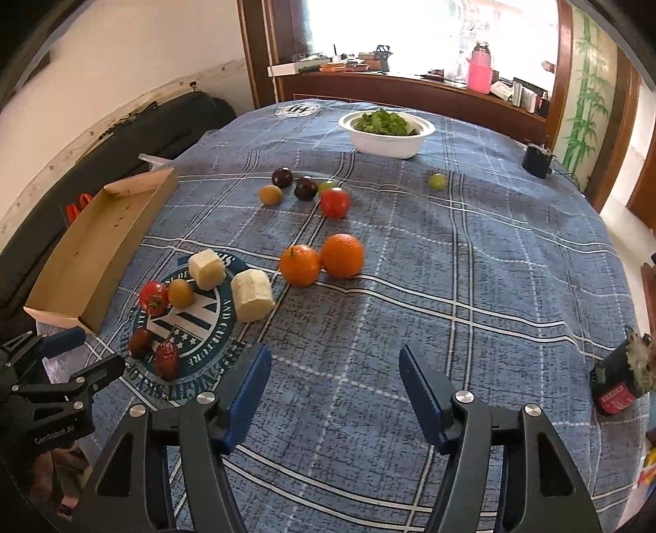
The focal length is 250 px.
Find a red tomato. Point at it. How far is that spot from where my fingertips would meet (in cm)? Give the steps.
Where the fingertips would meet: pixel (336, 351), depth ~ 12.9 cm
Red tomato: pixel (335, 200), depth ~ 24.9 cm
Ahead = object depth - fingertip depth = 24.9 - 12.9 = 12.0 cm
Right of the fingertips ~ 0.0 cm
Down from the fingertips ~ -12.0 cm
Distance = sqrt(ahead**2 + right**2 + down**2) = sqrt(12.0**2 + 0.0**2 + (-12.0)**2) = 17.0 cm
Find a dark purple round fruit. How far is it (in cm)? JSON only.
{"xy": [281, 176], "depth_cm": 30.3}
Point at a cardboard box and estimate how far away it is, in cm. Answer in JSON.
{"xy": [126, 204], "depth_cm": 33.3}
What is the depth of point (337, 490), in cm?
11.2
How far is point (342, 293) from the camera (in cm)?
20.4
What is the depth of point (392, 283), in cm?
20.6
